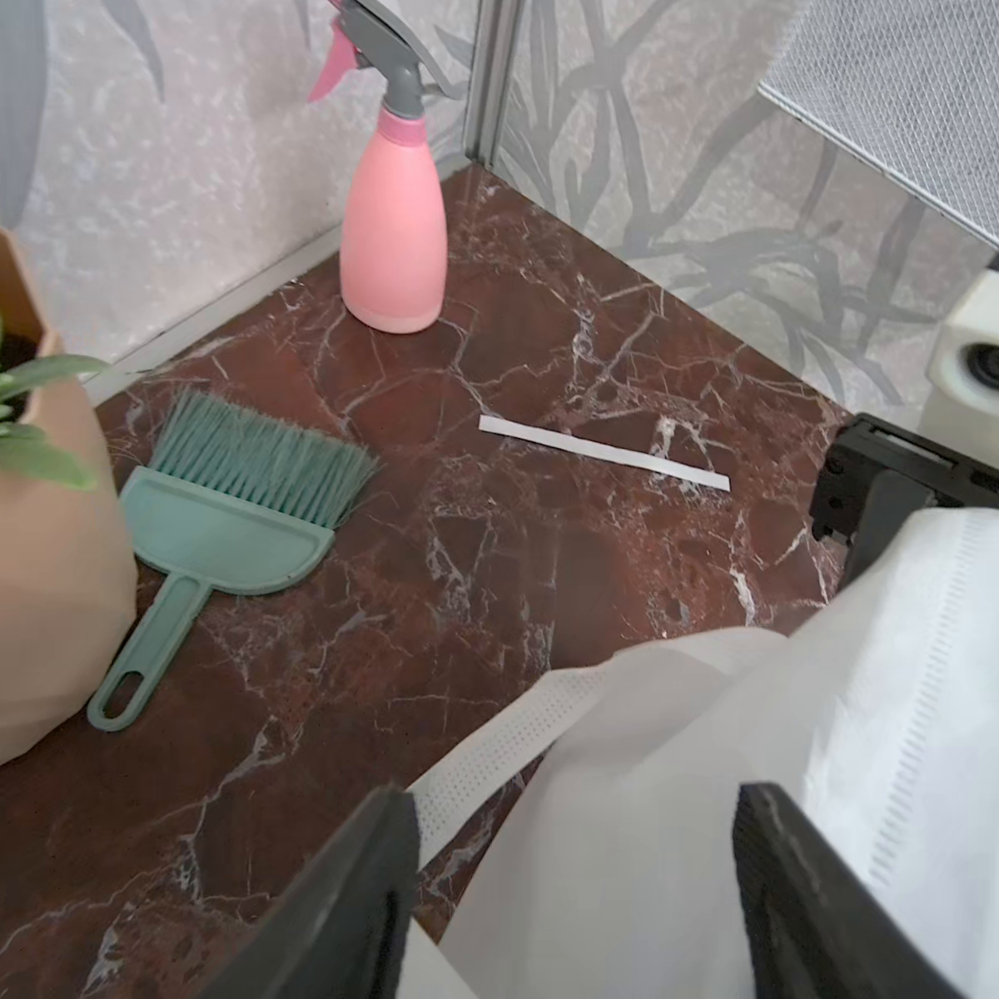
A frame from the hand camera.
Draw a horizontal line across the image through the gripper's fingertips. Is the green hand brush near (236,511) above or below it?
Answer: Above
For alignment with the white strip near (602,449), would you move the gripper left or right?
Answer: Right
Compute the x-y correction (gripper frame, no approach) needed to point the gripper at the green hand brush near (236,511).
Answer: Left 8.4 in / down 3.0 in
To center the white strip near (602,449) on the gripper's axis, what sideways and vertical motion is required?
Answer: Right 0.9 in / down 3.7 in
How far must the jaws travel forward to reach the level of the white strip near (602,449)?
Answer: ~15.2 in
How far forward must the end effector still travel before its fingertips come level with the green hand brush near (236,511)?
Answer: ~9.7 in
